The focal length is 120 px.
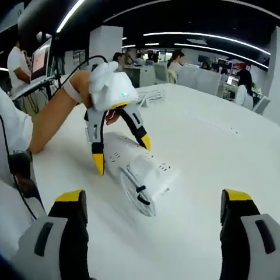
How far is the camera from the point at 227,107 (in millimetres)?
620

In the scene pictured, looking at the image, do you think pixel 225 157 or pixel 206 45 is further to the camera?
pixel 206 45

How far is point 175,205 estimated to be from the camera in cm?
18.7

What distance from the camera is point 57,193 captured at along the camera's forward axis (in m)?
0.199

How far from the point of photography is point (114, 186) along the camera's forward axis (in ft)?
0.736

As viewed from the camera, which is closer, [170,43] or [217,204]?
[217,204]

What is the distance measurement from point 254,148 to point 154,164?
1.248 feet

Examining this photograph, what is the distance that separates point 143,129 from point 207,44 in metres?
5.283

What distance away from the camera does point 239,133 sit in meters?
0.376

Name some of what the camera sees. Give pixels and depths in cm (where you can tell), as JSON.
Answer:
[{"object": "charger", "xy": [149, 173]}, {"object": "strip", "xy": [125, 154], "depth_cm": 25.4}]

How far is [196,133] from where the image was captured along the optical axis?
0.373 m

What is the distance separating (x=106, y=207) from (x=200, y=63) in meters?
5.152

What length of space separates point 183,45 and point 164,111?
5.044 metres

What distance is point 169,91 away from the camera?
0.806 m

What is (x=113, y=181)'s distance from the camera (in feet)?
0.770

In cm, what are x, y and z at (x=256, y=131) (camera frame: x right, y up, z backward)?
(55.7, 4.1, -39.2)

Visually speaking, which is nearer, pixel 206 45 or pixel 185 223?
pixel 185 223

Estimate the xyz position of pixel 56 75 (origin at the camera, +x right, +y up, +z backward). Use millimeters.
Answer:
(-1134, 840, -1182)
